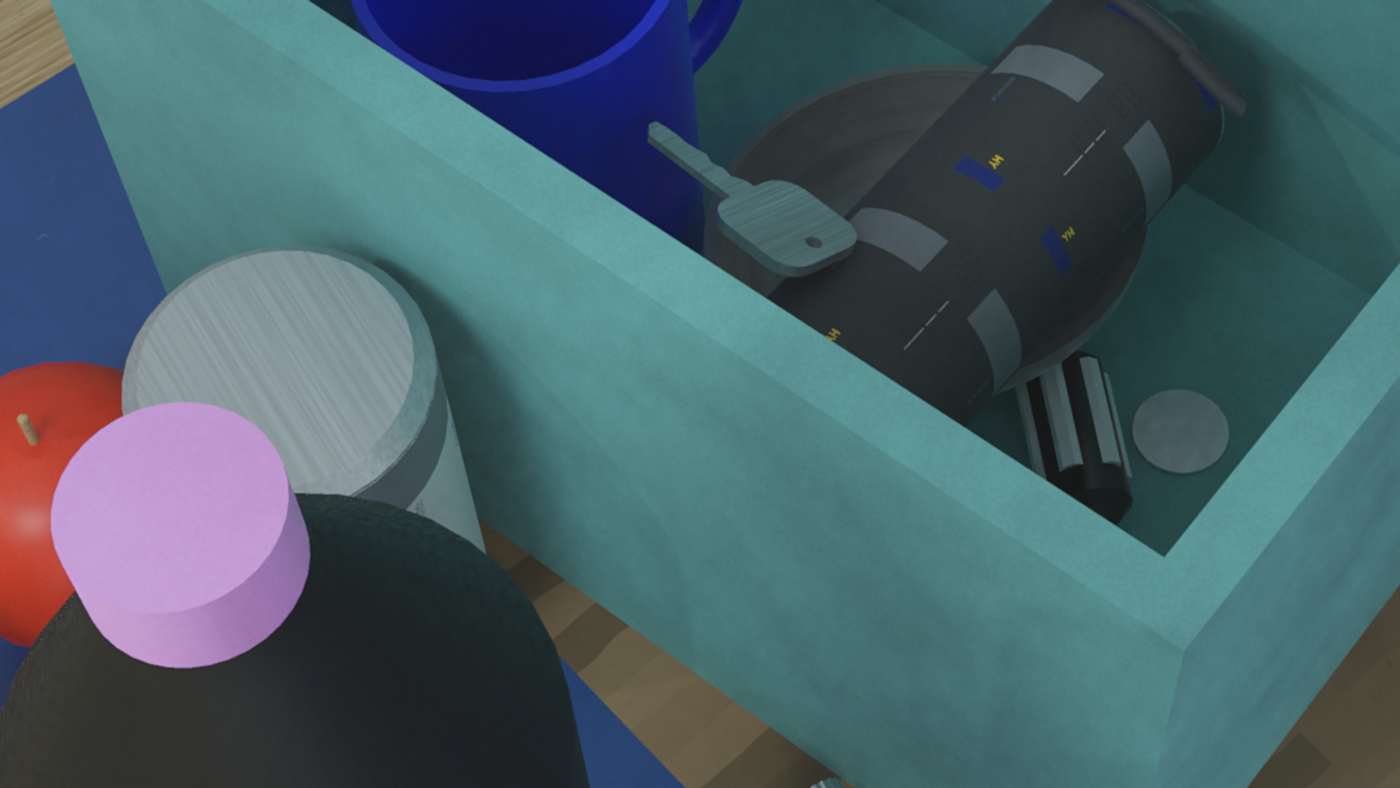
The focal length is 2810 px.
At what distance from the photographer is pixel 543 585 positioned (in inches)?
27.24

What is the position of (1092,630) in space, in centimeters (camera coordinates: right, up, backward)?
(7.1, -4.3, -50.8)

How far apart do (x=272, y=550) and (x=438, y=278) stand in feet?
0.833

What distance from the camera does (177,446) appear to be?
357 mm

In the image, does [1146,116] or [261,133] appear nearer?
[261,133]

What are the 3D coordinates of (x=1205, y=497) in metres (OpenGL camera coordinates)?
(0.124, -0.025, -0.692)

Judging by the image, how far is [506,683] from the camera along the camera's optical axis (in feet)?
1.335

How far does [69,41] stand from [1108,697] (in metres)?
0.287

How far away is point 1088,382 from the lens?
2.249ft

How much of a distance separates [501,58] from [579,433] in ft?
0.515

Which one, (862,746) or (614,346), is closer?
(614,346)

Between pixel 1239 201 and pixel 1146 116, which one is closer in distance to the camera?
pixel 1146 116

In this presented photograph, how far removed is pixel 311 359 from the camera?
0.585m

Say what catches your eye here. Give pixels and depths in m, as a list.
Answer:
- can [1012, 206]: 0.627 m
- coin [1180, 432]: 0.699 m

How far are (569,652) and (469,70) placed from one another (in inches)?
6.16

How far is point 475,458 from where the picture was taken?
0.670 metres

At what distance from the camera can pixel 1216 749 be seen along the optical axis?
584 mm

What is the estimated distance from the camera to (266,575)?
1.150ft
